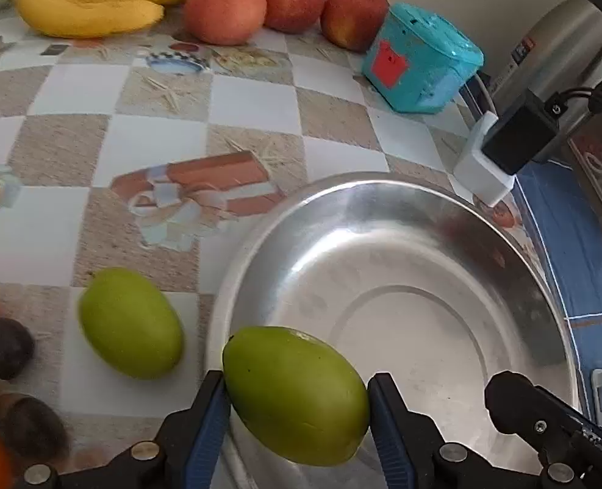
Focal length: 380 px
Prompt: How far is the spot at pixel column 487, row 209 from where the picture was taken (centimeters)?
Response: 29.7cm

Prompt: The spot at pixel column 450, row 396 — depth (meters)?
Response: 0.192m

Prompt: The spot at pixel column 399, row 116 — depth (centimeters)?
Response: 32.0cm

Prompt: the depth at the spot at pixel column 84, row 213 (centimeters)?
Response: 17.8cm

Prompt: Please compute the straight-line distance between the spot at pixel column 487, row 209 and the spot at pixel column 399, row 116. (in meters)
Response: 0.114m

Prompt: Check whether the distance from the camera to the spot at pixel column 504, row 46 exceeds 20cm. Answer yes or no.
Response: yes

